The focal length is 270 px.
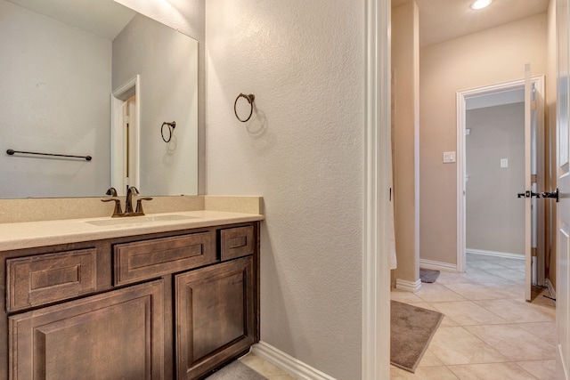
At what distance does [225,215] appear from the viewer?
1534mm

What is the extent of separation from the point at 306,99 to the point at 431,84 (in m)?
2.70

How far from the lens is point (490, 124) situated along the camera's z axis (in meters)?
4.07

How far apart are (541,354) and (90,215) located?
260 cm

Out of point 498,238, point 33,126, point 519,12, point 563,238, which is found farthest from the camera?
point 498,238

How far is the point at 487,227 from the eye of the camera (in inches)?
161

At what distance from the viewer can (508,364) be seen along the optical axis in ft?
4.87

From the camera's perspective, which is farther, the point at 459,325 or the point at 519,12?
the point at 519,12

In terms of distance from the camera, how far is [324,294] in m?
1.32

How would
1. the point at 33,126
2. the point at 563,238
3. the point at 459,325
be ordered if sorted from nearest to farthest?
the point at 563,238 → the point at 33,126 → the point at 459,325

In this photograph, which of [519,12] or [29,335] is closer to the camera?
[29,335]

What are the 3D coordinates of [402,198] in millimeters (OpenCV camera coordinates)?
(1144, 78, 2678)

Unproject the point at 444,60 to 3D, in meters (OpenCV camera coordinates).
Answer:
(1.89, -1.52, 3.23)

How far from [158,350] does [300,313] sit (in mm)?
663

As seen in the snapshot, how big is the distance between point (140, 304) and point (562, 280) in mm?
1647

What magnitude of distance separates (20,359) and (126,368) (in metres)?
0.34

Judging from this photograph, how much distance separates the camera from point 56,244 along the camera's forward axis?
0.88m

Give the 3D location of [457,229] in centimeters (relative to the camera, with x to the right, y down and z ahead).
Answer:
(197, 45, 313)

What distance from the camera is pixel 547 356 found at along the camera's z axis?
1541 millimetres

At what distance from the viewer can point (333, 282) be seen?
4.23ft

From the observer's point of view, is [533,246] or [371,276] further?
[533,246]

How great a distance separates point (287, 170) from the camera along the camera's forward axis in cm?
146

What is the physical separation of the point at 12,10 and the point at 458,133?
3700mm
